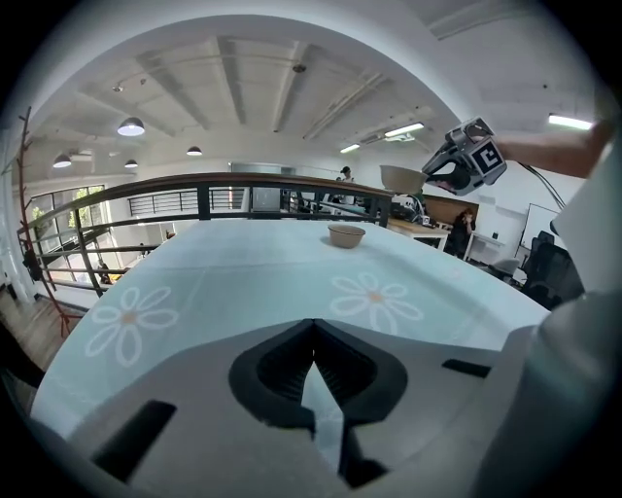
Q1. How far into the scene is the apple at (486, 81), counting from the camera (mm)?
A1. Not in view

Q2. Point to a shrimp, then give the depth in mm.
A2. No shrimp in view

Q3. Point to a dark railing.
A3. (243, 185)

